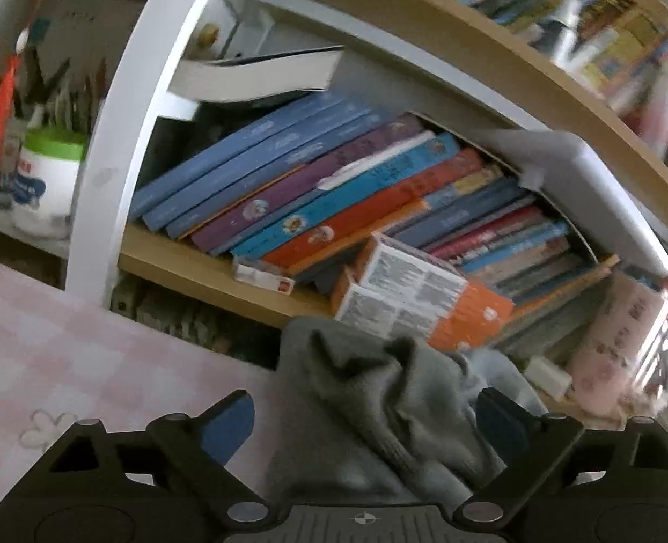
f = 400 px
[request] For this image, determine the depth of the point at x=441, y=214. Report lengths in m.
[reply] 0.391 m
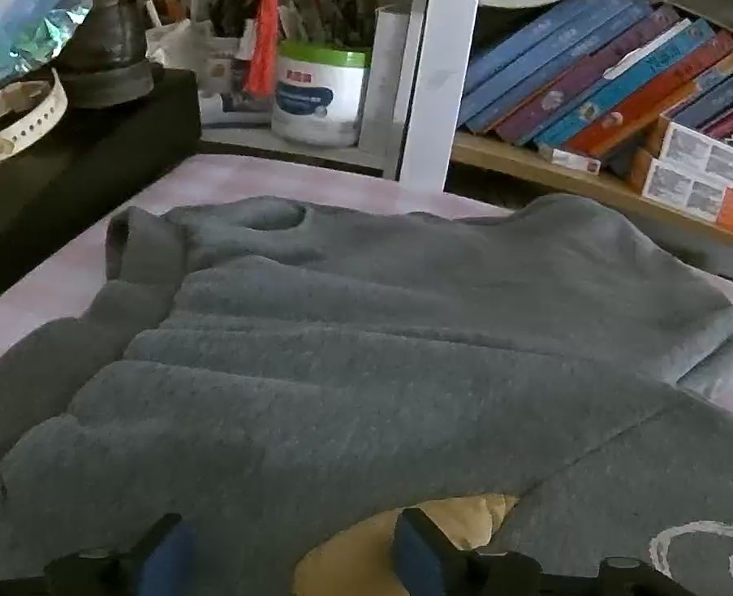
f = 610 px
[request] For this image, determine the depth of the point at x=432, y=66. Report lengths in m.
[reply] 0.495 m
